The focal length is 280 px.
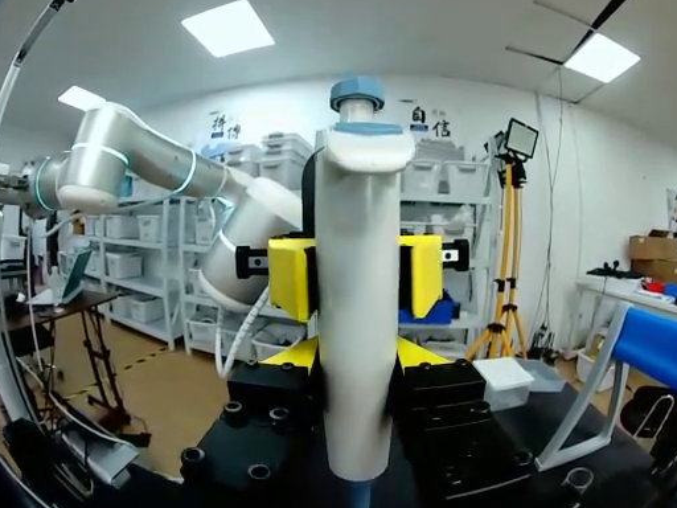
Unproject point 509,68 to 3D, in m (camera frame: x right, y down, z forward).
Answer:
(1.486, -1.627, 1.702)

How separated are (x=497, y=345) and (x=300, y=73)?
9.625 ft

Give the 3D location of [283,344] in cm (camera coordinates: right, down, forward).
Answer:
(-40.2, 65.6, 192.6)

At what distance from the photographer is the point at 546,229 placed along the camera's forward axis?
6.610ft

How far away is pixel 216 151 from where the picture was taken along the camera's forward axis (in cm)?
251.0

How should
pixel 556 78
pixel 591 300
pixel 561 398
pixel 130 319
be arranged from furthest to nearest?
pixel 130 319
pixel 591 300
pixel 556 78
pixel 561 398

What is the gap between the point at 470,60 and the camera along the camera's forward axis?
1.76 m

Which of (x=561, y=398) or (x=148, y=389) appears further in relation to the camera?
(x=148, y=389)

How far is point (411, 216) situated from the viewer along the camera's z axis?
6.854 feet

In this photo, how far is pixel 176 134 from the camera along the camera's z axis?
2.60 m

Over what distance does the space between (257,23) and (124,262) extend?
8.438 ft

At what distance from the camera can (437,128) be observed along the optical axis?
2.16 meters

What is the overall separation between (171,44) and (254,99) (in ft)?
3.58

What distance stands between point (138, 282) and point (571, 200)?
4.32m

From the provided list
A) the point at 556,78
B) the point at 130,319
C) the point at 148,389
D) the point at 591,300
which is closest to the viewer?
the point at 148,389

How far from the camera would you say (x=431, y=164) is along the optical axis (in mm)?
1697

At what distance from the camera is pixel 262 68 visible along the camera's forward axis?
2157 mm

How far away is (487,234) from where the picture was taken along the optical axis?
6.394ft

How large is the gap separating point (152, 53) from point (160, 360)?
105.63 inches

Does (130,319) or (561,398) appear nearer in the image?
(561,398)

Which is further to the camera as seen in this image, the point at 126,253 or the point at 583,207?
the point at 126,253

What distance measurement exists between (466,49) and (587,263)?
7.666 feet

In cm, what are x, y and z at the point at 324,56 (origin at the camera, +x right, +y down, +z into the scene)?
(-15.3, -170.8, 198.5)
